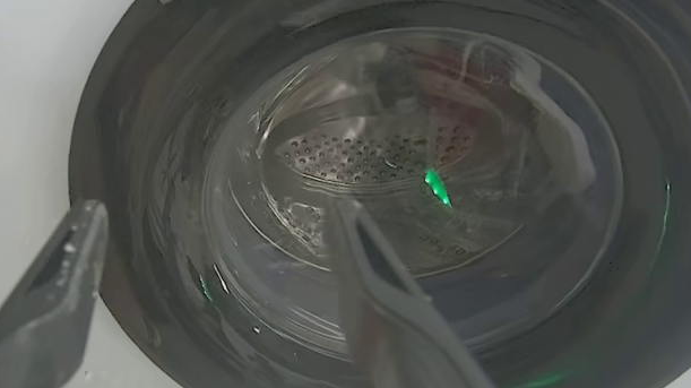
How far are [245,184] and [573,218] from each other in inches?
10.40

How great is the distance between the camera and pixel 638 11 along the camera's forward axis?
0.361 meters

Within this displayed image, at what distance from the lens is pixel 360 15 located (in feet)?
1.217

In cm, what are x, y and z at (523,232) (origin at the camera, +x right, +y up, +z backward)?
(14.6, -3.1, -51.1)

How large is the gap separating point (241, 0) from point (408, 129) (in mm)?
190

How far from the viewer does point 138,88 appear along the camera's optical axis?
0.381 m

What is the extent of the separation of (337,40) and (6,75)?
10.62 inches

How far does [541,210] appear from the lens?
0.495 meters

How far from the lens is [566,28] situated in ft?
1.223

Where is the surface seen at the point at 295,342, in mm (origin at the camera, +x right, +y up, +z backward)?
(-48, -141, -540)

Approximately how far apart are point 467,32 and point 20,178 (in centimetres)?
38.9

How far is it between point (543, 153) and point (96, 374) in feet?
1.655

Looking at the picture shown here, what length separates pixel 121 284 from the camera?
46.1 cm

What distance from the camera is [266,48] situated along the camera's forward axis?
0.381 meters

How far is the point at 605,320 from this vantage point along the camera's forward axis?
1.592 ft

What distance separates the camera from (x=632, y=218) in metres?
0.446

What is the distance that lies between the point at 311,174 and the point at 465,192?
0.132 m

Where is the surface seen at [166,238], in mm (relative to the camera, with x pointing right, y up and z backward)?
(-150, -37, -457)
